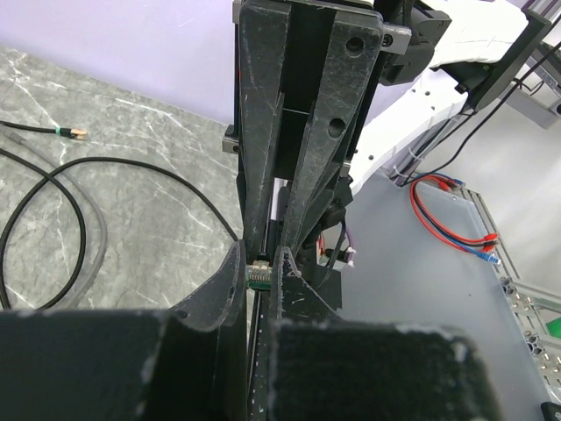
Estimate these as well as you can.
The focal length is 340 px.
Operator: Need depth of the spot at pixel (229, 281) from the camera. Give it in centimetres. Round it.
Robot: 10cm
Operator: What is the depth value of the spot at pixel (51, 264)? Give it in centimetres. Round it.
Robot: 40cm
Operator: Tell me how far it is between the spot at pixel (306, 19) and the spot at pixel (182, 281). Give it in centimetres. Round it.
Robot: 37cm
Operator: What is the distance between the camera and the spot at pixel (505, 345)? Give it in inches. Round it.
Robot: 23in
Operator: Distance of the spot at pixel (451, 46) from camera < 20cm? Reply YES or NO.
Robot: NO
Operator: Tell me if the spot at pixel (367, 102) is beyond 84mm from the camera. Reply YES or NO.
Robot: YES
